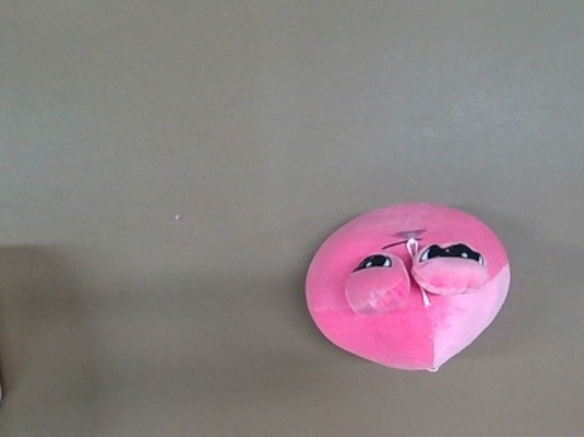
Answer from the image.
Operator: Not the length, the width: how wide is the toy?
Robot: ~6.6in
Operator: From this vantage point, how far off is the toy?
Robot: ~17.1in
